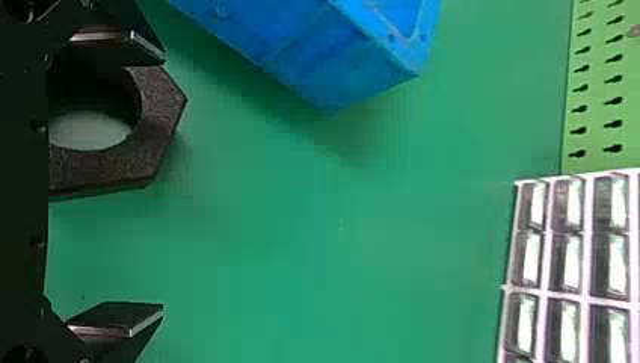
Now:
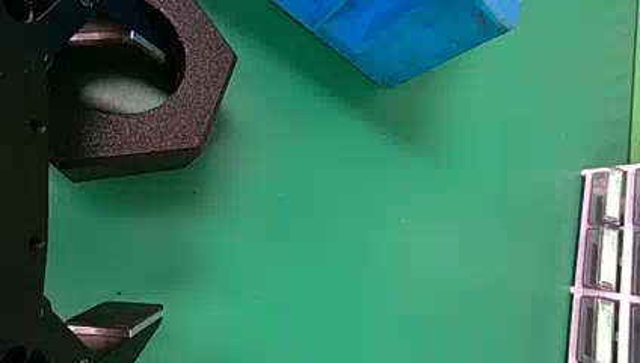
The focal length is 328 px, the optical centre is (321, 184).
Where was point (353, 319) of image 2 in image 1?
[297, 316]
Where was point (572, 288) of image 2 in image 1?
[504, 285]
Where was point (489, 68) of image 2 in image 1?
[428, 92]
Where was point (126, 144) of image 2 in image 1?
[86, 175]
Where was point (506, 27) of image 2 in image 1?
[413, 74]
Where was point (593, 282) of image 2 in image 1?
[520, 279]
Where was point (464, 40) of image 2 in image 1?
[382, 80]
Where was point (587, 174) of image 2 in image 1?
[519, 184]
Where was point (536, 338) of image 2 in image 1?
[469, 330]
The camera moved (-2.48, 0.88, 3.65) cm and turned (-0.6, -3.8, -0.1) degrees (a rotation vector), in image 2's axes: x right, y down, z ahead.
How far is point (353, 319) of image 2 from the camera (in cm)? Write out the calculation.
In image 1: (297, 316)
Lens distortion: small
Without the rotation = (297, 316) rotated by (0.6, 3.8, 0.1) degrees = (319, 312)
Shift in x = 319 - 353 = -34 px
Pixels from centre = 319 - 321 = -2 px
Depth = (focal length · move right - pixels from centre · move ahead) / shift = (328 · (-2.48) - (-2) · 3.65) / (-34) = (-813.44 - (-7.3)) / (-34) = -806.14 / (-34) = 23.7 cm
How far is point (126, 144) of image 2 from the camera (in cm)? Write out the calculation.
In image 1: (86, 175)
Lens distortion: small
Without the rotation = (86, 175) rotated by (0.6, 3.8, 0.1) degrees = (117, 172)
Shift in y = 172 - 144 = 28 px
Pixels from centre = 172 - 184 = -12 px
Depth = (focal length · move down - pixels from centre · move ahead) / shift = (328 · 0.88 - (-12) · 3.65) / 28 = (288.64 - (-43.8)) / 28 = 332.44 / 28 = 11.9 cm
